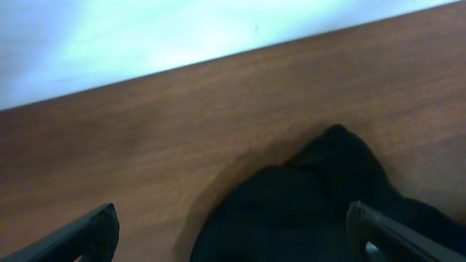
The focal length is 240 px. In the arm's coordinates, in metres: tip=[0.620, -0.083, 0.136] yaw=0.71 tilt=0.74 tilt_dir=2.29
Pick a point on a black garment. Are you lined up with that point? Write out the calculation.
Black garment: pixel (275, 222)
Going straight down, the gripper lands at: (233, 206)
Error right in the picture ≈ 0.039 m
Error up in the picture ≈ -0.015 m
Picture right, in the arm's axes = (cos(yaw), sin(yaw)) = (cos(0.71), sin(0.71)) = (0.758, 0.652)
Picture up, in the arm's axes = (-sin(yaw), cos(yaw)) = (-0.652, 0.758)
Move = error right × picture right + error up × picture up = 0.039 × (0.758, 0.652) + (-0.015) × (-0.652, 0.758) = (0.039, 0.014) m
Goal = tip + move = (0.620, -0.083) + (0.039, 0.014) = (0.659, -0.069) m
Length of the move = √(0.039² + 0.014²) = 0.041 m
Lined up (within 0.02 m)? 0.041 ≥ 0.02, so no
